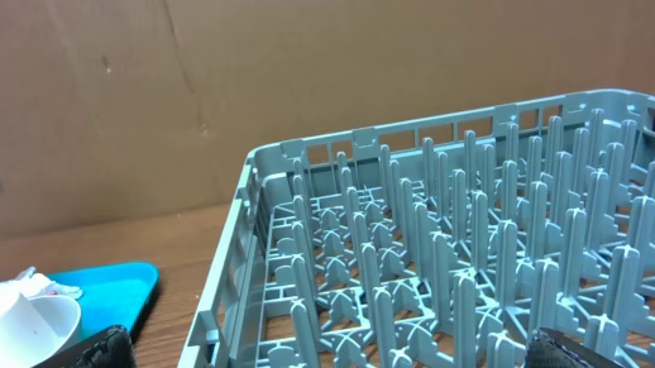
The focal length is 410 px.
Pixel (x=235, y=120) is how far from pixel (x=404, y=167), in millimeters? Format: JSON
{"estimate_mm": 249}
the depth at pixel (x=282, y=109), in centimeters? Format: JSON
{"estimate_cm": 59.1}
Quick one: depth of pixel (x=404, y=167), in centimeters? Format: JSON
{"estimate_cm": 53.6}
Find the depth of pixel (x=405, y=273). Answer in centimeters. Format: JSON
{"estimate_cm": 39.5}
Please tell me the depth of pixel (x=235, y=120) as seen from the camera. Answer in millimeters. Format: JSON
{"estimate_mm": 594}
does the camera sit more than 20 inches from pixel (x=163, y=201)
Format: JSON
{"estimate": true}
